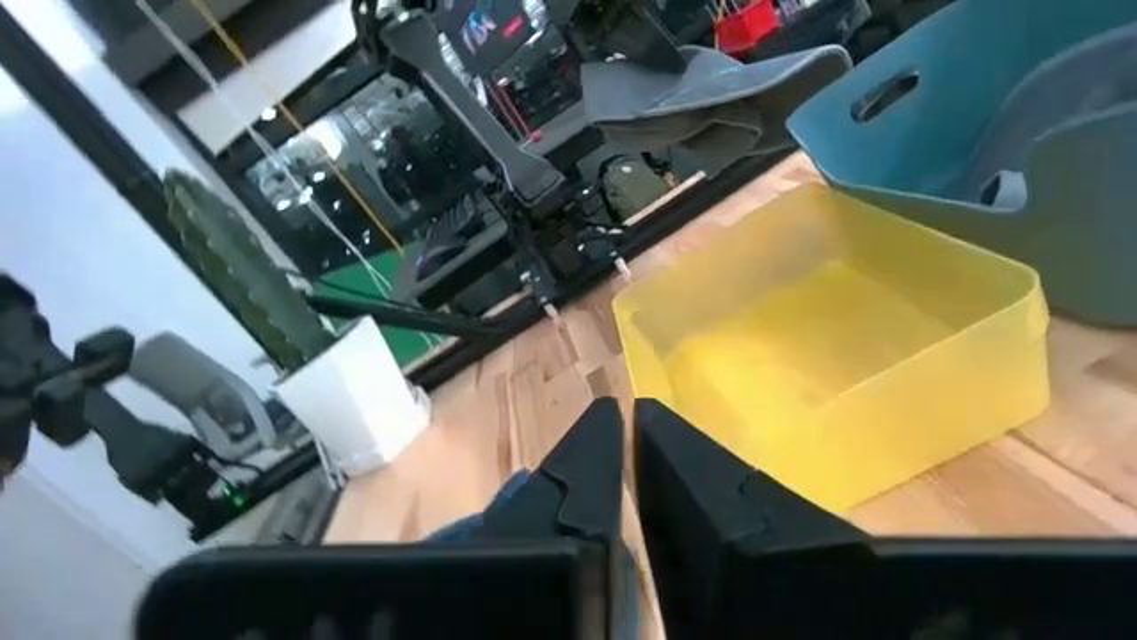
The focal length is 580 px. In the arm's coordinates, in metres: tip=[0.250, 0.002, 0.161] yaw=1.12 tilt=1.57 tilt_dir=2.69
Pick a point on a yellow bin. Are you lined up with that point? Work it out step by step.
Yellow bin: pixel (835, 336)
Spot straight below the gripper: below the image
Gap right in the image ≈ 0.085 m
Gap up in the image ≈ 0.265 m
Image right, in the arm's axes = (cos(yaw), sin(yaw)) = (cos(1.12), sin(1.12)) = (0.436, 0.900)
Image up, in the arm's axes = (-sin(yaw), cos(yaw)) = (-0.900, 0.436)
Move = gap right · image right + gap up · image up = 0.085 · (0.436, 0.900) + 0.265 · (-0.900, 0.436) = (-0.201, 0.192) m
Target = tip + move = (0.250, 0.002) + (-0.201, 0.192) = (0.049, 0.194) m
Length of the move = √((-0.201)² + 0.192²) = 0.278 m
Lined up (within 0.02 m)? 0.278 ≥ 0.02, so no
